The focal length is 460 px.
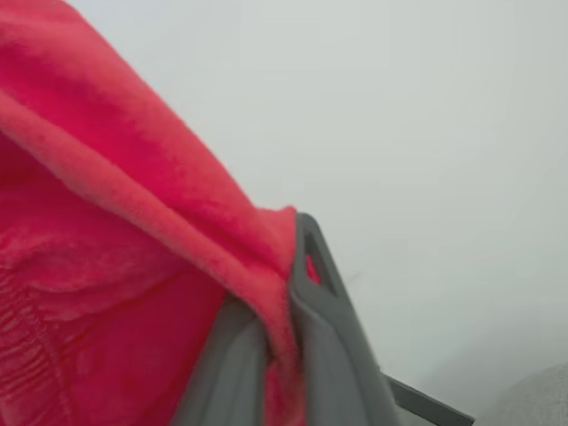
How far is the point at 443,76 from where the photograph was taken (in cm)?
46.7

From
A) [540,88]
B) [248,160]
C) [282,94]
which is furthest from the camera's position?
[248,160]

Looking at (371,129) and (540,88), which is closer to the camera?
(540,88)

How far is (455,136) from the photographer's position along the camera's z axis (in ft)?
1.59

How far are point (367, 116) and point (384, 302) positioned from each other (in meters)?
0.24

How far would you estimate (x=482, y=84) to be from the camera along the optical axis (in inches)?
17.75

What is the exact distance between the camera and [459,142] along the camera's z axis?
0.48m

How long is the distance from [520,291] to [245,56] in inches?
16.85

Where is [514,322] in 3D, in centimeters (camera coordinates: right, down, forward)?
(26.3, 12.5, 53.1)

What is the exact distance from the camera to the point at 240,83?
0.60m

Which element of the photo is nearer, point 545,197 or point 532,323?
point 545,197

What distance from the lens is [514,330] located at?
1.757ft

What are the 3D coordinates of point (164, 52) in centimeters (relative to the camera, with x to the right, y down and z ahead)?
(-17.1, -23.2, 65.0)

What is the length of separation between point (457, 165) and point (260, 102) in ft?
0.84

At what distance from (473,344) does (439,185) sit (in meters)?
0.20

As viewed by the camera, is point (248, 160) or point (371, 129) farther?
point (248, 160)

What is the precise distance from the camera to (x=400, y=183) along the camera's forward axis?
538mm

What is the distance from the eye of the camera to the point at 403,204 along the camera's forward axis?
1.797ft

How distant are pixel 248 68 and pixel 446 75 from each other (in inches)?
9.70

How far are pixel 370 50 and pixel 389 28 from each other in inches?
1.19

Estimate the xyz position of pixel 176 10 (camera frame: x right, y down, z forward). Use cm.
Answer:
(-14.4, -27.4, 61.0)

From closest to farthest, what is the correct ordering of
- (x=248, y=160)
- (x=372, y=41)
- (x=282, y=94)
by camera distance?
(x=372, y=41)
(x=282, y=94)
(x=248, y=160)

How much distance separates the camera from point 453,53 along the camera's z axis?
455mm
